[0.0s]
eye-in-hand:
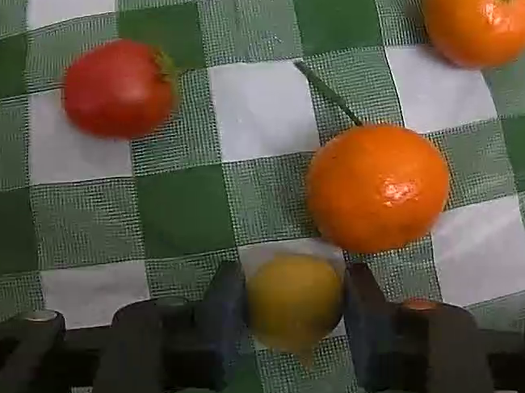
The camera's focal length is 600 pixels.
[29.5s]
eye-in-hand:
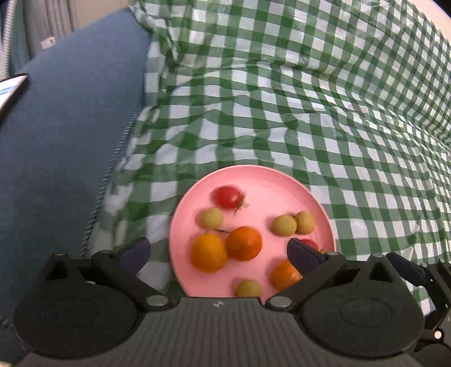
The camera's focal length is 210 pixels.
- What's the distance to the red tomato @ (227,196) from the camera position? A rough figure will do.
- Roughly 0.25 m.
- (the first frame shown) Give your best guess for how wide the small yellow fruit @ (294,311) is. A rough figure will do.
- Roughly 0.02 m.
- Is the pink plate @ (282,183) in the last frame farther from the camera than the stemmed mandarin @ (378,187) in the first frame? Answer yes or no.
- Yes.
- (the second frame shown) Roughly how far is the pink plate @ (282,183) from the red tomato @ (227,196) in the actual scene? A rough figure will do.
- Roughly 0.08 m.
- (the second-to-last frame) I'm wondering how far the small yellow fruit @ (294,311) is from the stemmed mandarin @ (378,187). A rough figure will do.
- Roughly 0.04 m.
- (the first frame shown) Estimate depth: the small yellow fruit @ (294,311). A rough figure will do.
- Roughly 0.13 m.
